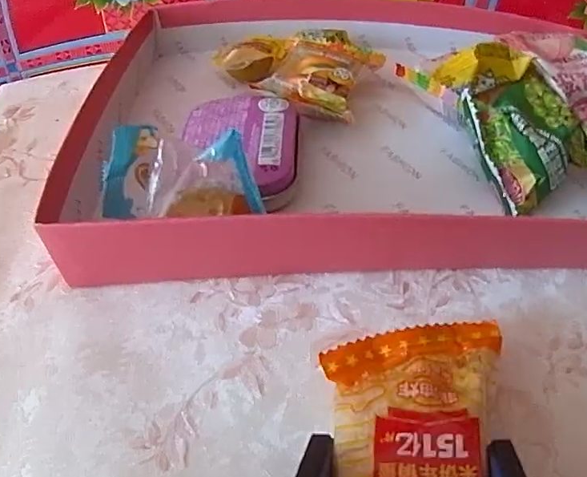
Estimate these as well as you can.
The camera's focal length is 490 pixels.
Q1. Give me the direct distance from the spot at pixel (432, 268) to the spot at pixel (452, 331). [cm] A rough figure will do. Return JSON.
A1. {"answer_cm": 4}

Q2. Tell me the distance from the viewpoint to the spot at pixel (428, 349). [cm] A rough figure will do. Return JSON.
A2. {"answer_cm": 12}

Q3. Under 30 cm from the camera, the spot at pixel (530, 119)? Return JSON.
A3. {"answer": true}

Q4. what is distance of the spot at pixel (451, 318) to the camera
[cm] A rough figure will do. Return JSON.
A4. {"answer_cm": 15}

Q5. distance from camera to the spot at pixel (432, 268) in cm? A rough figure will do. Return JSON.
A5. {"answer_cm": 16}

Q6. The spot at pixel (465, 1) or the spot at pixel (452, 331), which one's closer? Return JSON.
A6. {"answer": "spot at pixel (452, 331)"}

Q7. What depth does the camera see the spot at pixel (244, 10) at in cm? A rough figure will do. Return JSON.
A7. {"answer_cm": 26}

